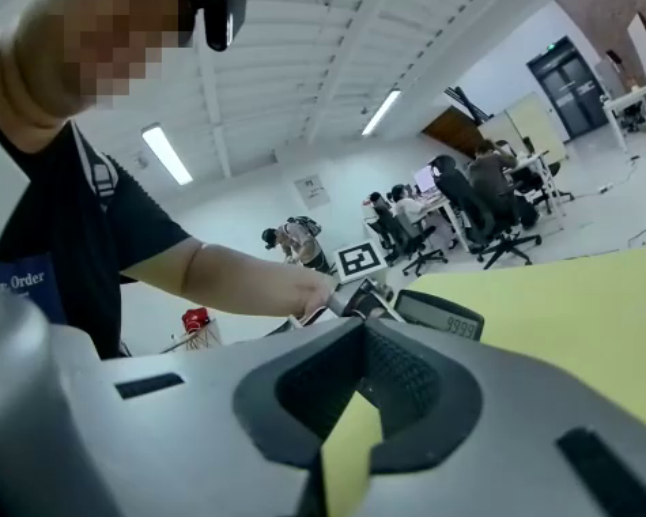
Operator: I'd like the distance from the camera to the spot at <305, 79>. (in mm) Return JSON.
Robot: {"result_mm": 1957}
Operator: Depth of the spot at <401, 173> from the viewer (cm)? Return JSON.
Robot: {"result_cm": 405.2}
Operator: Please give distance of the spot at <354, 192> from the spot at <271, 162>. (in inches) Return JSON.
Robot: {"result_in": 63.7}
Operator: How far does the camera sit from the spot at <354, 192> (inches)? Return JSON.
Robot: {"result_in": 144.3}
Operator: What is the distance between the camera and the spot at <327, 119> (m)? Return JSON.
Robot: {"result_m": 3.041}
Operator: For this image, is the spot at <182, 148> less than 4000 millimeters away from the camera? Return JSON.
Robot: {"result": true}
